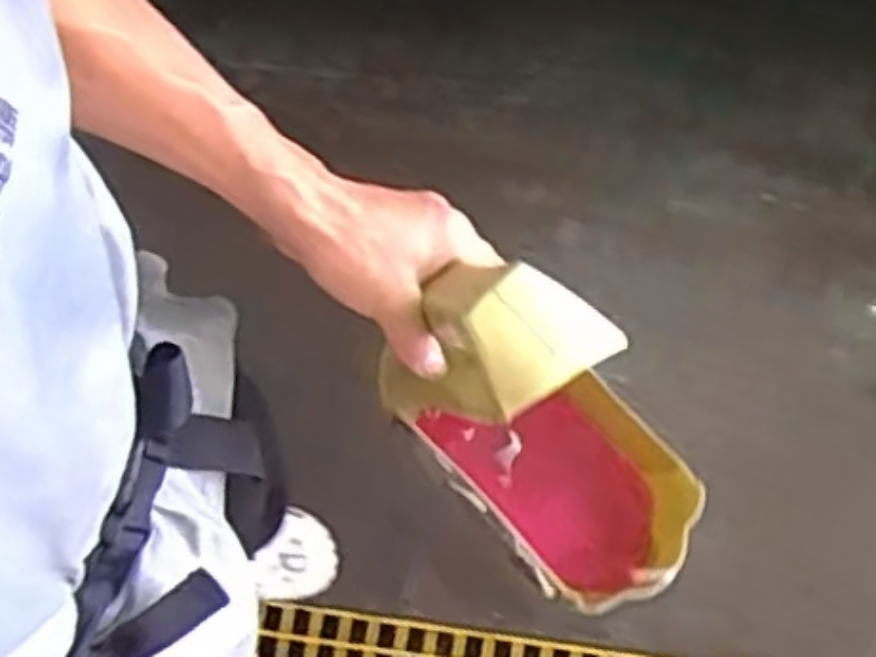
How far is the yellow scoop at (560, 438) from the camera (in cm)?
64.7
